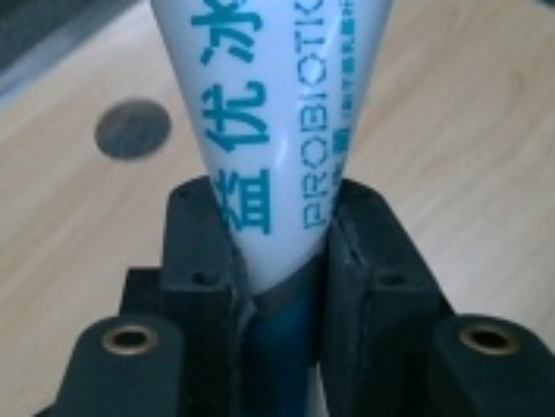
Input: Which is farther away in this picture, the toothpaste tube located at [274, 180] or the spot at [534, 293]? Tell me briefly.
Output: I'd go with the spot at [534, 293].
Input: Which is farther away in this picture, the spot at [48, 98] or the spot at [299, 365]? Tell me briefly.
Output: I'd go with the spot at [48, 98].
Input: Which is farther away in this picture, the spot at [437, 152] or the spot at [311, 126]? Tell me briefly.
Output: I'd go with the spot at [437, 152].
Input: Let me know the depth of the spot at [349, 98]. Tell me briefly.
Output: The camera is 8.1 centimetres from the spot at [349, 98].
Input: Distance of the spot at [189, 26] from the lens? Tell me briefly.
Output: Roughly 7.5 centimetres from the viewpoint.
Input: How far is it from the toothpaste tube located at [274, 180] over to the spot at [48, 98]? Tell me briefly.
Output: Best guess: 39.9 centimetres.
